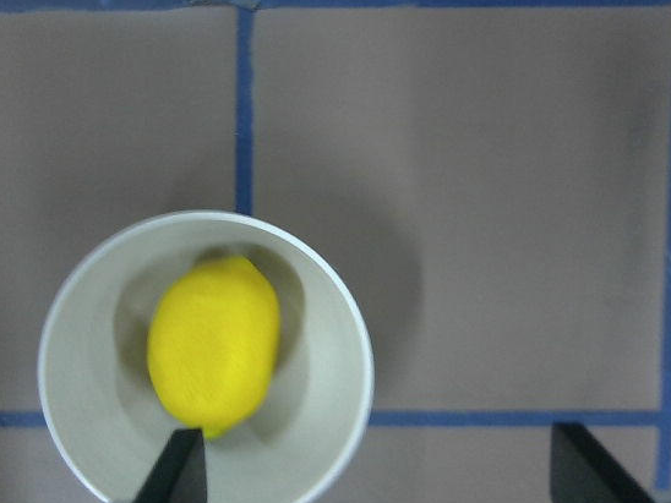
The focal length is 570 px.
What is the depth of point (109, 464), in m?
0.276
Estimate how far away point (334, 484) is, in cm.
33.4
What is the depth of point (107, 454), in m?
0.278
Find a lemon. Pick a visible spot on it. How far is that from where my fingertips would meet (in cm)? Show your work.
Where the fingertips would meet: at (373, 438), depth ≈ 16.0 cm
Lemon: at (216, 320), depth ≈ 26.8 cm
Ahead = object depth − fingertip depth = 26.8 − 16.0 = 10.8 cm
Right of the fingertips ≈ -6.6 cm
Down from the fingertips ≈ -1.7 cm
Total distance = √(ahead² + right² + down²) = √(10.8² + (-6.6)² + (-1.7)²) = 12.8 cm
